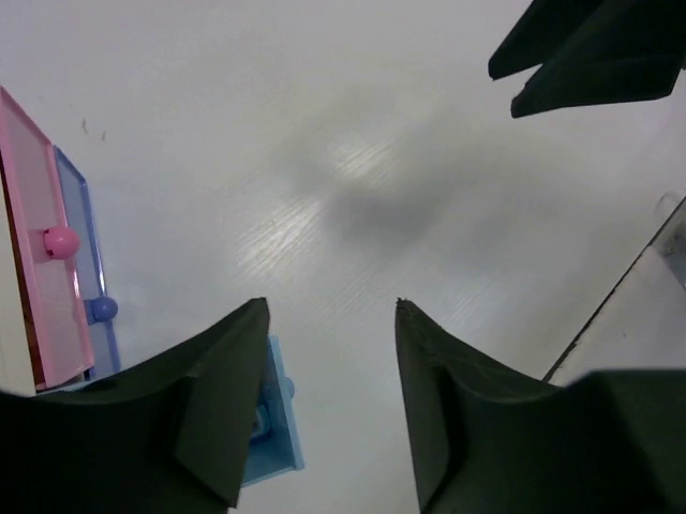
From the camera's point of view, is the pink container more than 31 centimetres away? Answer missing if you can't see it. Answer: No
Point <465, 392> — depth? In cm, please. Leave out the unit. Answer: 6.7
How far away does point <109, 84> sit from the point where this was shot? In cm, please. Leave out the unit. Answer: 36.3
